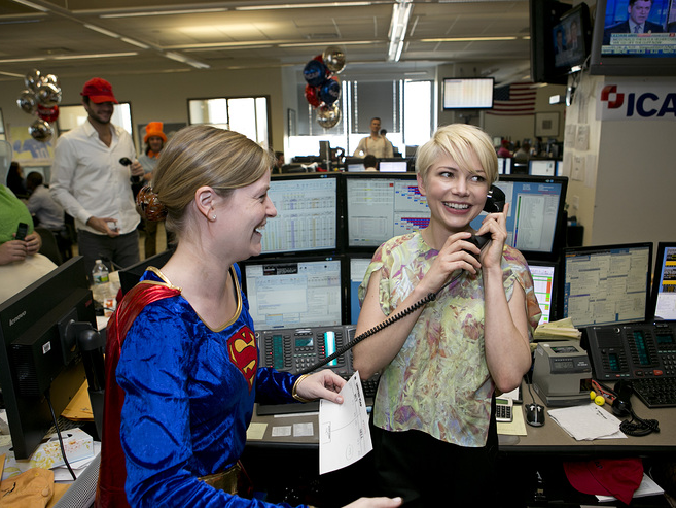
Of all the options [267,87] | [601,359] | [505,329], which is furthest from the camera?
[267,87]

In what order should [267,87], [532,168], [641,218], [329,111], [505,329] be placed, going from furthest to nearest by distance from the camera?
1. [267,87]
2. [329,111]
3. [532,168]
4. [641,218]
5. [505,329]

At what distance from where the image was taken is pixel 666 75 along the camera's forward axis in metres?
3.23

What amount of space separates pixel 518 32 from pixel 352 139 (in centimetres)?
716

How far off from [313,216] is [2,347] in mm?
1174

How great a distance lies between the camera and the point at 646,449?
1540 mm

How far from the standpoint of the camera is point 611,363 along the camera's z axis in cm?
192

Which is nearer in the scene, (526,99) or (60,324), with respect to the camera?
(60,324)

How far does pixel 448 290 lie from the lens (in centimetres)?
126

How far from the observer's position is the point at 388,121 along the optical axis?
14994 mm

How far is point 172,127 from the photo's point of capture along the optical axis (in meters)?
12.2

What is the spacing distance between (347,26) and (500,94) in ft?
23.7

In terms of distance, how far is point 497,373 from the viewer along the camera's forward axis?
118 cm

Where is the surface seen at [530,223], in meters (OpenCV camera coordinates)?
(0.78, -0.13, 1.96)

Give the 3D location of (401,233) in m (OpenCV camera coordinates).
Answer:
(0.27, -0.09, 2.03)

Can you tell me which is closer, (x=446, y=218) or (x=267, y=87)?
(x=446, y=218)

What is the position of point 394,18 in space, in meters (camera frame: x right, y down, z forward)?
(0.86, -3.56, 7.33)

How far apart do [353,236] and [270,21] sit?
6397 mm

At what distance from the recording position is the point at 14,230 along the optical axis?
2.20 metres

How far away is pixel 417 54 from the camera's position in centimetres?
1081

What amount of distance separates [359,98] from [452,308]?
47.6ft

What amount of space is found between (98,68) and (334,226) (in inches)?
448

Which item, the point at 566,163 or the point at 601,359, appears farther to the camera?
the point at 566,163
